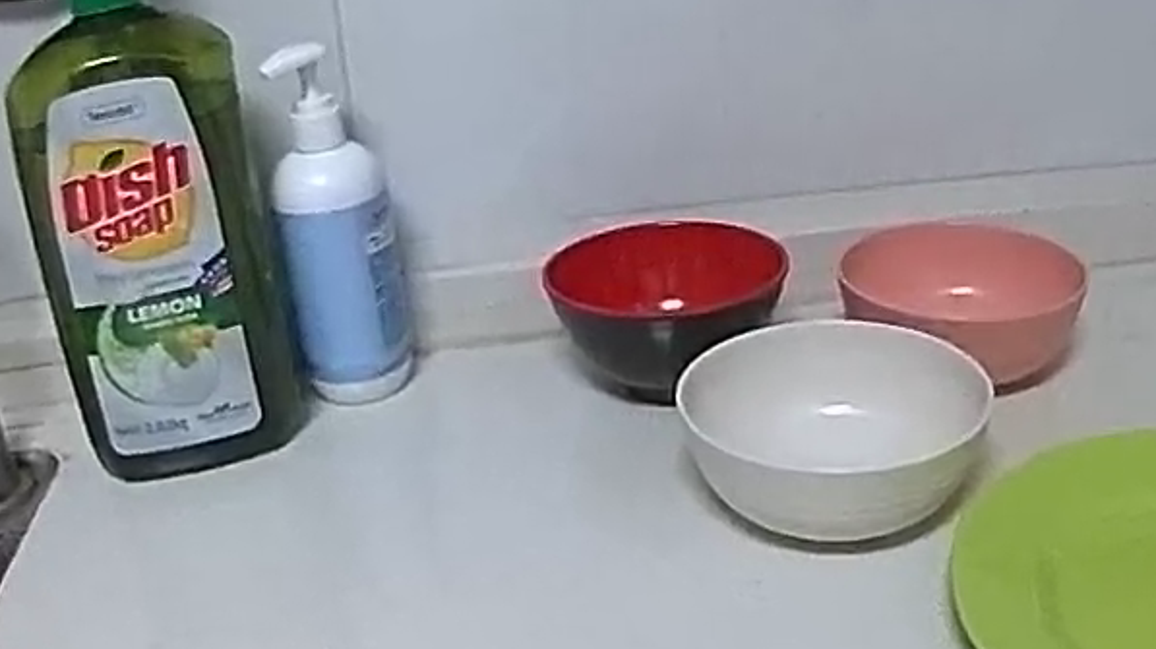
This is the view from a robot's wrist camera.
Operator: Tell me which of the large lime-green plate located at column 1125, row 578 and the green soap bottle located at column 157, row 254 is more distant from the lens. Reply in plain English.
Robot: For the large lime-green plate located at column 1125, row 578 versus the green soap bottle located at column 157, row 254, the deeper object is the green soap bottle.
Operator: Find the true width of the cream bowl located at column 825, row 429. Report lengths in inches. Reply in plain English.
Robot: The physical width of the cream bowl located at column 825, row 429 comes out to 4.8 in.
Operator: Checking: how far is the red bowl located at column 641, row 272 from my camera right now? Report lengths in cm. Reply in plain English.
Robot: Seen from the camera, the red bowl located at column 641, row 272 lies at a depth of 61.6 cm.
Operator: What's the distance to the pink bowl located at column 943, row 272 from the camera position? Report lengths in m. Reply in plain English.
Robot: The pink bowl located at column 943, row 272 sits 0.618 m from the camera.
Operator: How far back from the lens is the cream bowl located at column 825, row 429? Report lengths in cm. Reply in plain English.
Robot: In camera coordinates, the cream bowl located at column 825, row 429 has a depth of 51.8 cm.
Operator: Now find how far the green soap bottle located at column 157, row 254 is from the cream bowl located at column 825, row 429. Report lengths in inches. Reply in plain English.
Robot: A straight line from the cream bowl located at column 825, row 429 to the green soap bottle located at column 157, row 254 would be 12.0 in long.
